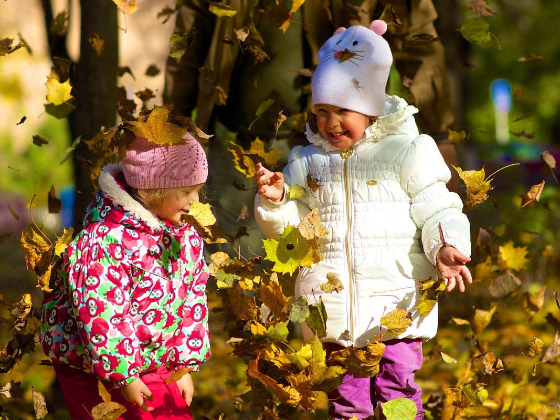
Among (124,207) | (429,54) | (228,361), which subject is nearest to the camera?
(124,207)

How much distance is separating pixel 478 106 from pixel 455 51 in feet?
37.1

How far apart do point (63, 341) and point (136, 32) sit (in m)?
4.70

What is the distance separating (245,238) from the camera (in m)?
6.74

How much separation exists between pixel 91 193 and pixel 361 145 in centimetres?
211

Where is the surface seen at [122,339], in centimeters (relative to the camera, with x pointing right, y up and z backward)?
(-47, -39, -382)

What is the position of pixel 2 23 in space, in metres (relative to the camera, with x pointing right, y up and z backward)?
(-1.66, 1.11, -7.58)

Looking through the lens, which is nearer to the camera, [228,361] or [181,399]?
[181,399]

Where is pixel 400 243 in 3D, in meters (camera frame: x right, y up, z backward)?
(0.43, -0.12, -4.48)

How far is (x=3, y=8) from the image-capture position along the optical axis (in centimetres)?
758

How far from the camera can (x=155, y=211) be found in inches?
165

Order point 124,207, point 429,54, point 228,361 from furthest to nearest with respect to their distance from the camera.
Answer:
point 228,361 > point 429,54 > point 124,207

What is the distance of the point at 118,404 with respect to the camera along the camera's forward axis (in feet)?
12.7

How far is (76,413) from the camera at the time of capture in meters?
4.24

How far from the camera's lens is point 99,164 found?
19.5ft

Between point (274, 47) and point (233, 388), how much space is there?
192cm

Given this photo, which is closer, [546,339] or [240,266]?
[240,266]

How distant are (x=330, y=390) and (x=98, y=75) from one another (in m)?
2.47

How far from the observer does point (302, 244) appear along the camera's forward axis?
14.1ft

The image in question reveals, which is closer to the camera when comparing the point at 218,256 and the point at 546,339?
the point at 218,256

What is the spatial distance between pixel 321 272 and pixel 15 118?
5.42 meters

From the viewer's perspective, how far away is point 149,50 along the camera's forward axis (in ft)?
27.8

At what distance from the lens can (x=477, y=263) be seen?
621 centimetres
